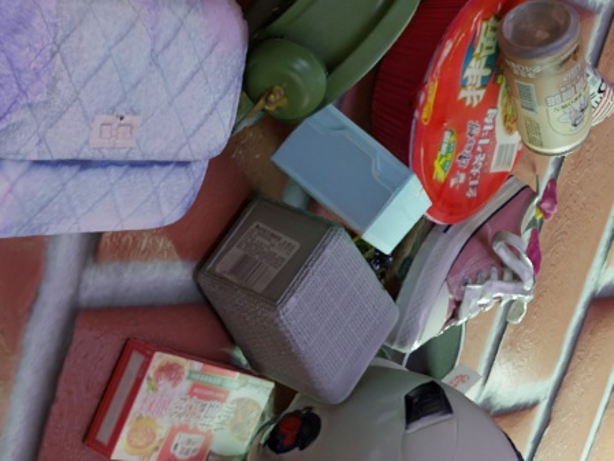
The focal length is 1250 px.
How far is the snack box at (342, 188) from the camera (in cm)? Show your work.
Endpoints: (294, 128), (412, 228)
Real size: about 10.0 cm
Size in pixels = sqrt((412 - 294)^2 + (228 - 128)^2) = 155 px
Distance = focal length * real size / size in pixels = 1250 * 10.0 / 155 = 80.6 cm
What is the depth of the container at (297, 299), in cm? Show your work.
Endpoints: (216, 241), (374, 359)
Real size: about 13.4 cm
Size in pixels = sqrt((374 - 216)^2 + (359 - 241)^2) = 197 px
Distance = focal length * real size / size in pixels = 1250 * 13.4 / 197 = 85.0 cm
